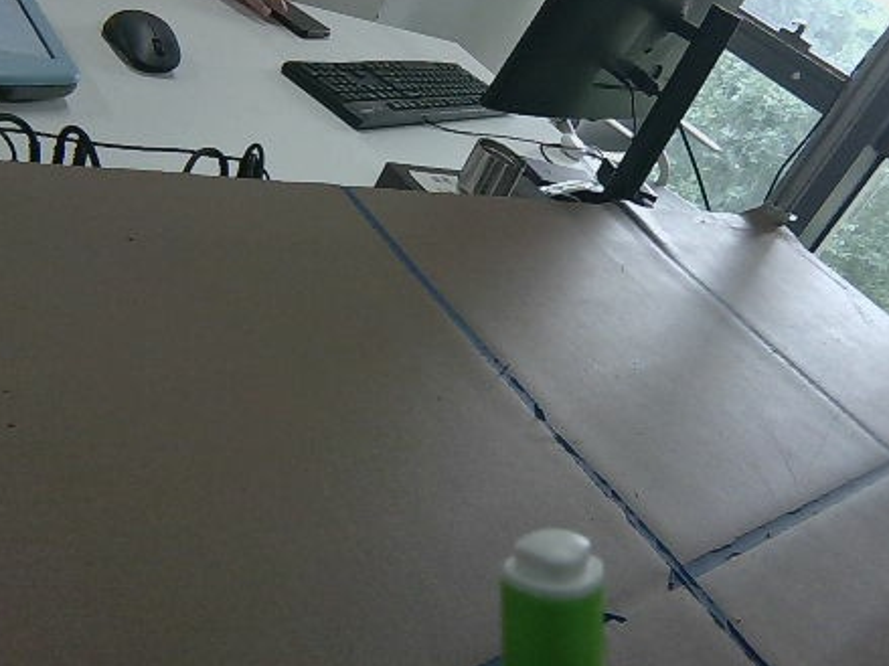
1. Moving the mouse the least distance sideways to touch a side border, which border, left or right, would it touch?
Left.
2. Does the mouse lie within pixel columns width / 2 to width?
No.
